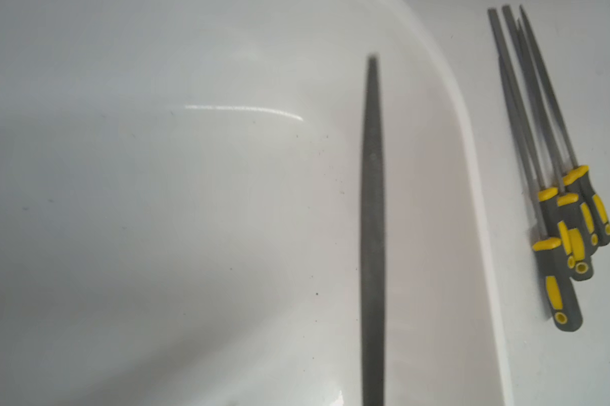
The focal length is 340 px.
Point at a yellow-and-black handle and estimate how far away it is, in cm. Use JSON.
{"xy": [549, 248], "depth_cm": 23.9}
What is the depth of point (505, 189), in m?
0.237
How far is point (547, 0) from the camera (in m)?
0.275
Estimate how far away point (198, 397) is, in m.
0.132
